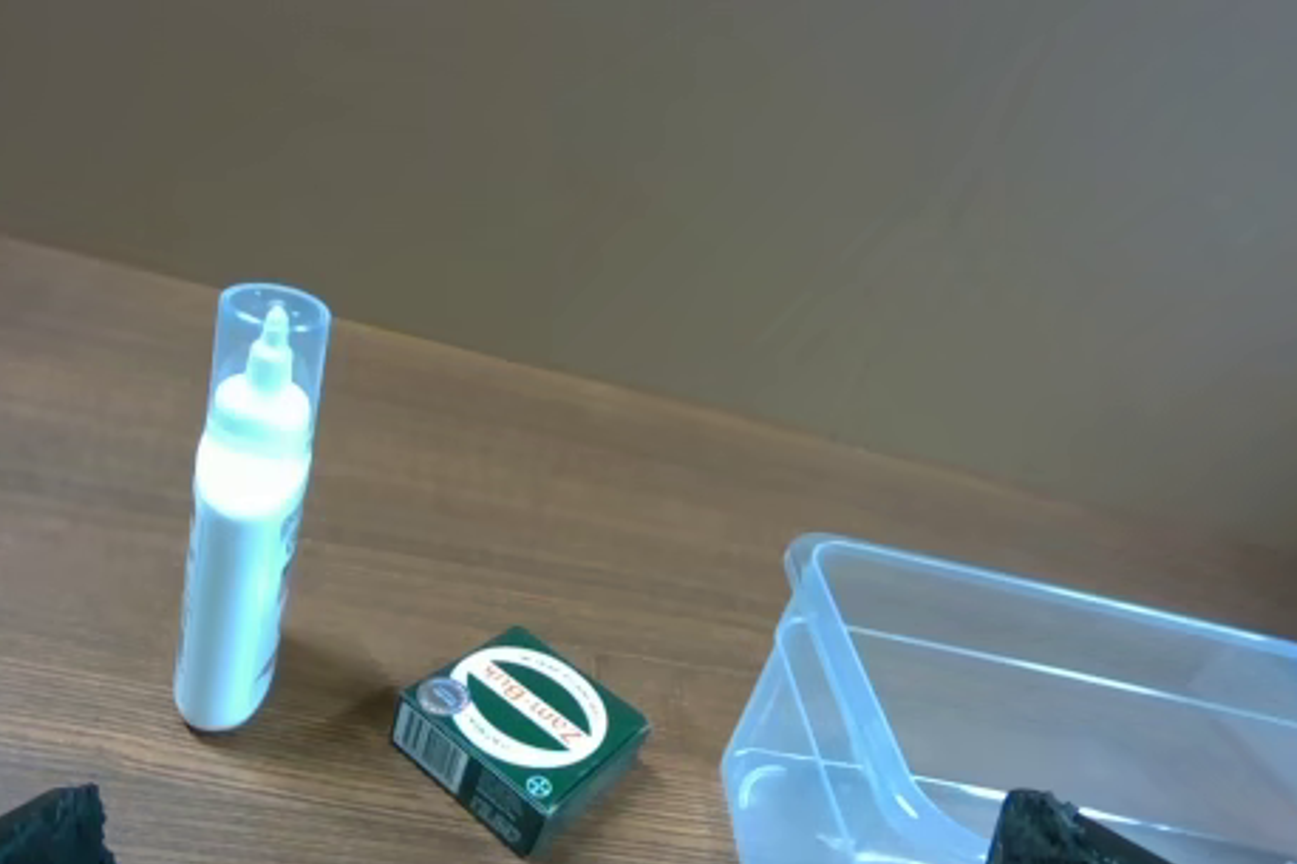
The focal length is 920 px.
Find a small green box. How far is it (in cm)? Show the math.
Position in the image: (516, 732)
Edge pixels: (446, 665), (594, 797)
Size in pixels = √((594 - 446)² + (797 - 665)²) = 198 px
Physical size ≈ 6.6 cm
Distance from the camera = focal length · physical size / size in pixels = 920 · 6.6 / 198 = 30.7 cm
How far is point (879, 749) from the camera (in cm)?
23.3
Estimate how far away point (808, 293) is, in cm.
59.5
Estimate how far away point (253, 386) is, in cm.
25.3
